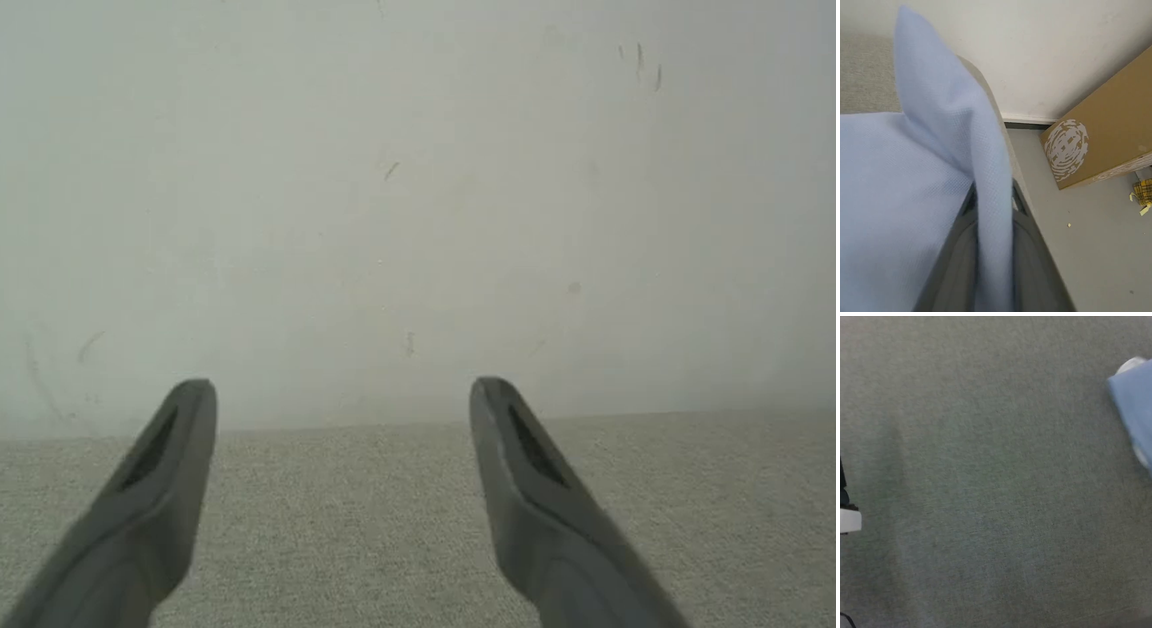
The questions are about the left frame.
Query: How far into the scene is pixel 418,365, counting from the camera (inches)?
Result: 19.8 inches
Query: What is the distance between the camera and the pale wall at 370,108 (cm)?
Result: 40.8 centimeters
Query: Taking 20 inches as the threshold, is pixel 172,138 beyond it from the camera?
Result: nope
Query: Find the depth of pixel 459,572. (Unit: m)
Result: 0.247 meters
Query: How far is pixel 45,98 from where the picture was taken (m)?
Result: 0.358 meters
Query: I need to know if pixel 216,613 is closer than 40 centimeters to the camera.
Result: yep
